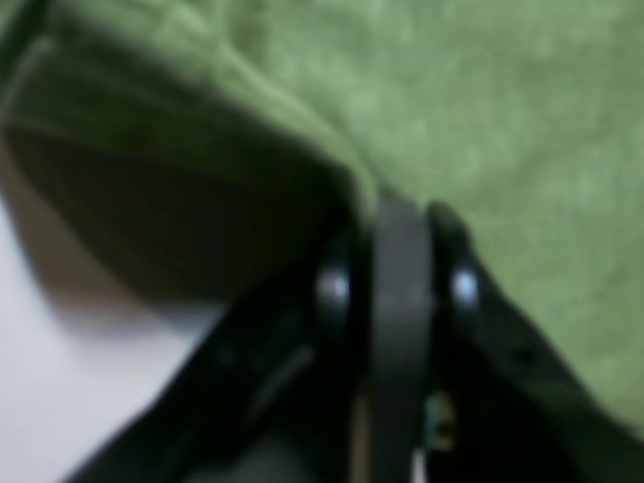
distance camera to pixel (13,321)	127 mm.
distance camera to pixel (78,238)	129 mm.
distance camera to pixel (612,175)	145 mm.
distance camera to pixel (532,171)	144 mm.
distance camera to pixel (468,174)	142 mm.
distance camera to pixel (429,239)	106 mm.
